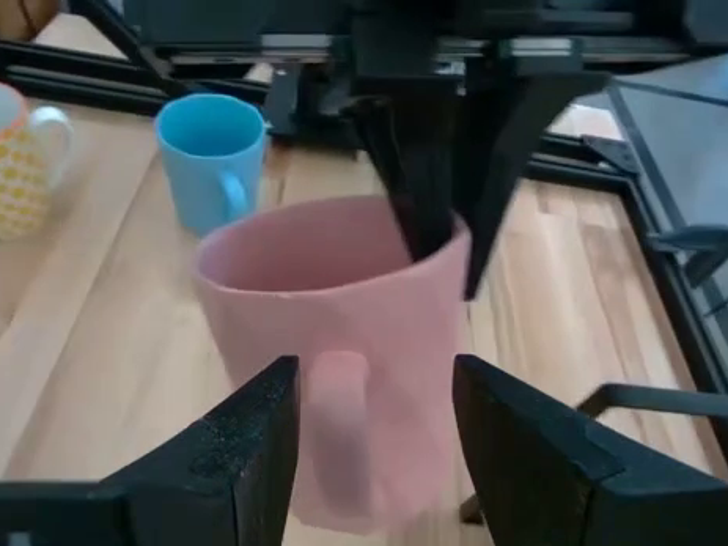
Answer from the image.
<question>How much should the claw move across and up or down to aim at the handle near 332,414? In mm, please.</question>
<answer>11 left, then 11 down</answer>
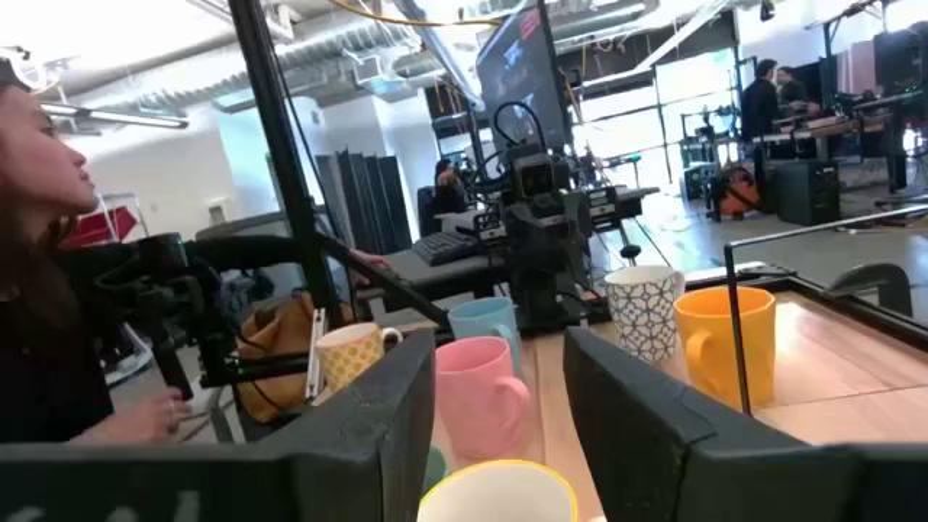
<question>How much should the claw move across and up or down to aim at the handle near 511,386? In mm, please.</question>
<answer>34 right, then 204 down</answer>
